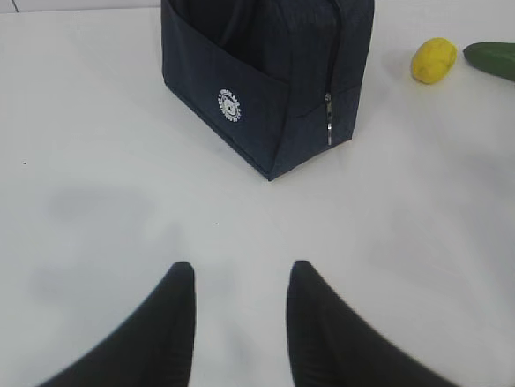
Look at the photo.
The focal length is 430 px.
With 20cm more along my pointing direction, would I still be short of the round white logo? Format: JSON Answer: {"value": true}
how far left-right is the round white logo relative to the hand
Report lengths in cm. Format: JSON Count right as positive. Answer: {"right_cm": -0.8}
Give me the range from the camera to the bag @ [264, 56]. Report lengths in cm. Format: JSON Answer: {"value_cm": 35.6}
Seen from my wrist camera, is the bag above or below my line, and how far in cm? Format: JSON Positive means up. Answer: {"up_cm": 3.8}
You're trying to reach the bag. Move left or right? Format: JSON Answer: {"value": "right"}
